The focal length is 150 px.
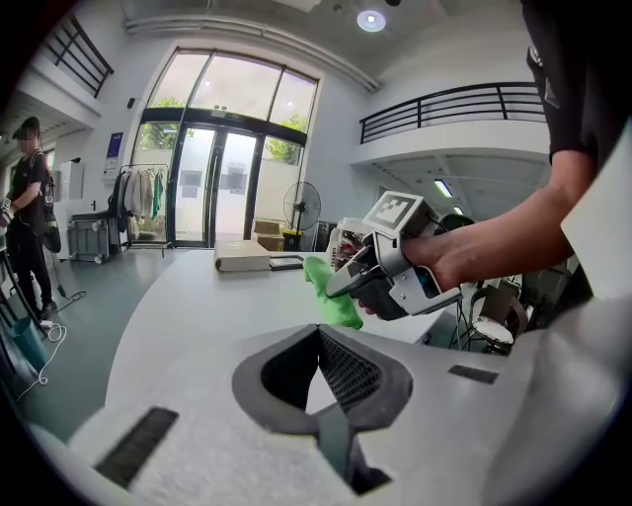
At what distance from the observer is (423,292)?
0.13 metres

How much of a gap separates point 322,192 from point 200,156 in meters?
2.59

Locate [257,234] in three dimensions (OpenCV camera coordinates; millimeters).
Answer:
(-1003, -278, 2408)

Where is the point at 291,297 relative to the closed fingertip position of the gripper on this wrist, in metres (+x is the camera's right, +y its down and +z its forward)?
(-0.064, 0.052, 0.213)

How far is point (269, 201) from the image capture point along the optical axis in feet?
9.76

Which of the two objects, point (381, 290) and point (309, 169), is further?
point (309, 169)

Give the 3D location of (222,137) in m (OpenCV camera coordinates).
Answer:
(-1.775, -2.143, 2.132)

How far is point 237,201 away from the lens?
2.67 m

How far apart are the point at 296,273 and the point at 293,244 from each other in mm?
2421

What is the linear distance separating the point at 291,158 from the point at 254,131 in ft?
3.15

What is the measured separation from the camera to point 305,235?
320.8cm

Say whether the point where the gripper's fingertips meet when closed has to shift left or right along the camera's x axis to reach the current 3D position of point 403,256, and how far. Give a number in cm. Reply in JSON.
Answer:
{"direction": "right", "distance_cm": 8.6}

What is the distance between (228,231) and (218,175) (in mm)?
1117

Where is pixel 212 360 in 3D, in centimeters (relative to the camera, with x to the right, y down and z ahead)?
(-13.0, 13.7, 14.0)

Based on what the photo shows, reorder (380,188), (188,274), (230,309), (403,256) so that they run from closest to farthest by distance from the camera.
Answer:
(403,256)
(230,309)
(188,274)
(380,188)

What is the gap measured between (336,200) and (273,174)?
156.7 centimetres

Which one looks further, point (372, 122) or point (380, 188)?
point (380, 188)

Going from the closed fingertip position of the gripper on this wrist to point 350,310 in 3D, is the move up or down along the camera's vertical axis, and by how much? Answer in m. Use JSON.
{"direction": "down", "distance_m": 0.037}

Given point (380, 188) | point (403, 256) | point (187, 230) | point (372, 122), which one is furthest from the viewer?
point (380, 188)

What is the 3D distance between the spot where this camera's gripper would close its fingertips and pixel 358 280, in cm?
9.8

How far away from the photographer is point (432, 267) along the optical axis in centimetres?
14.1

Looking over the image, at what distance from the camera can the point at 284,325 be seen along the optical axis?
9.25 inches

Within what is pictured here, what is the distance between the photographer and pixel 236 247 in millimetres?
457

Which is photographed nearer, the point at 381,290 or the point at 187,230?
the point at 381,290

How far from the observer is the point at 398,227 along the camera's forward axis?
0.16 m

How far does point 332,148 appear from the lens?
119.77 inches

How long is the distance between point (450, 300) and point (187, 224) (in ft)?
11.23
